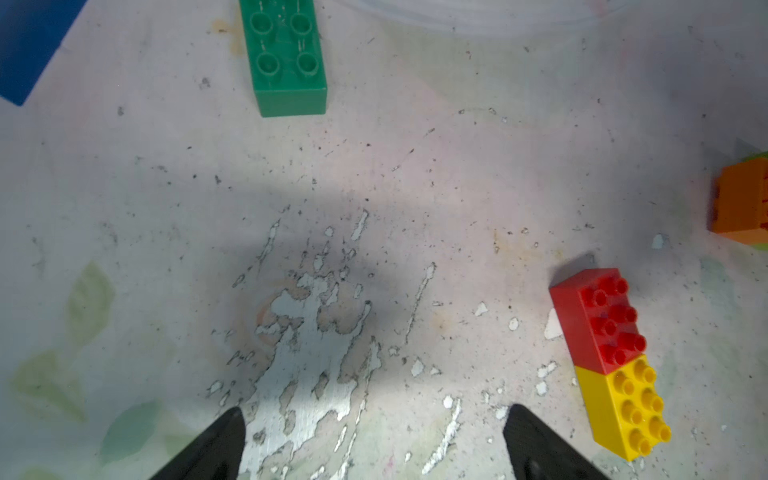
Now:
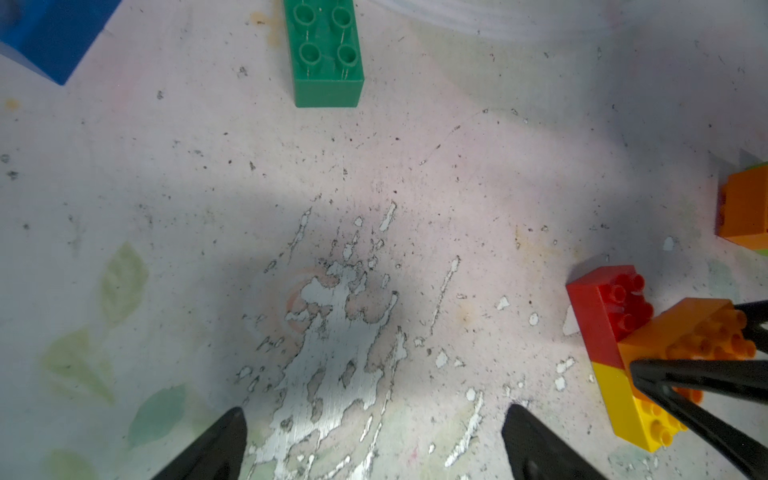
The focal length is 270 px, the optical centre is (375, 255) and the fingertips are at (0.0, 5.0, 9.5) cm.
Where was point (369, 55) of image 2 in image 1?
[337, 59]
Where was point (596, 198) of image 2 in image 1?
[580, 197]
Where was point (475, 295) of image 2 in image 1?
[451, 302]
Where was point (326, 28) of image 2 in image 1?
[286, 35]
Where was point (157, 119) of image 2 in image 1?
[119, 136]
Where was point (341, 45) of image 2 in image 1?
[301, 53]
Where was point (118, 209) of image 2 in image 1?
[82, 229]
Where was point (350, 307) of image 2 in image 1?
[322, 318]
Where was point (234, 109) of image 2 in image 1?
[197, 122]
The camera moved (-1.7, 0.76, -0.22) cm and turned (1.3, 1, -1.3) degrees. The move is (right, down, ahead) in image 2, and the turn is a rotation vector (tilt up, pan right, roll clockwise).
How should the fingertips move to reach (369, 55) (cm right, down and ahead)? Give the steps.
In image 1: (337, 59)
Lens distortion: small
Corrected for the turn = (337, 59) rotated by (-1.3, -1, 1.3) degrees = (337, 67)
Shift in x = 337 - 369 = -32 px
Pixels from centre = 337 - 375 = -38 px
Depth = (focal length * move right - pixels from centre * move ahead) / shift = (270 * (-1.7) - (-38) * (-0.22)) / (-32) = (-459 - 8.36) / (-32) = -467.36 / (-32) = 14.6 cm
Right of the camera ~ -0.3 cm
Down from the camera ~ -10.2 cm
From the fingertips = (right, down, depth) - fingertips = (-0.3, -10.2, 14.6) - (0.0, 5.0, 9.5) = (-0.3, -15.2, 5.1) cm
Between the fingers? no
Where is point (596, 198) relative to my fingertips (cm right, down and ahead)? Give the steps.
In image 1: (580, 197)
Lens distortion: small
Corrected for the turn = (580, 197) rotated by (-1.3, -1, 1.3) degrees = (573, 209)
Shift in x = 573 - 596 = -23 px
Pixels from centre = 573 - 375 = 198 px
Depth = (focal length * move right - pixels from centre * move ahead) / shift = (270 * (-1.7) - 198 * (-0.22)) / (-23) = (-459 - (-43.56)) / (-23) = -415.44 / (-23) = 18.1 cm
Right of the camera ~ 14.9 cm
Down from the camera ~ -3.6 cm
From the fingertips = (right, down, depth) - fingertips = (14.9, -3.6, 18.1) - (0.0, 5.0, 9.5) = (14.9, -8.6, 8.6) cm
Between the fingers? no
